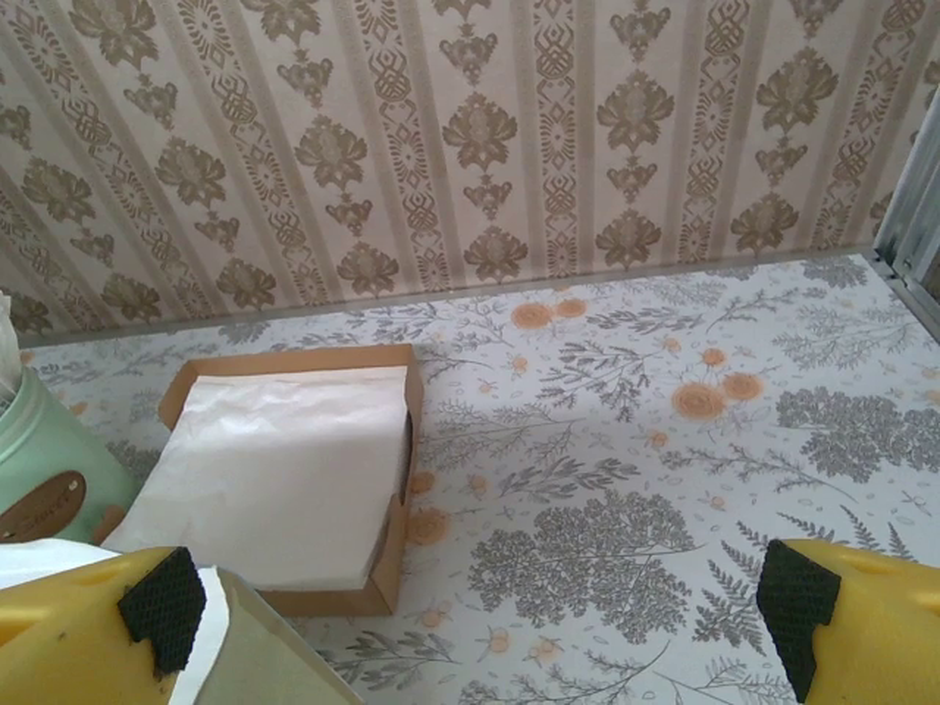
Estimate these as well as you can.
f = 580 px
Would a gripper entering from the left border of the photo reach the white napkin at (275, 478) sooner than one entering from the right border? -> yes
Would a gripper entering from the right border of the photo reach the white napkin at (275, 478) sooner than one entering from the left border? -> no
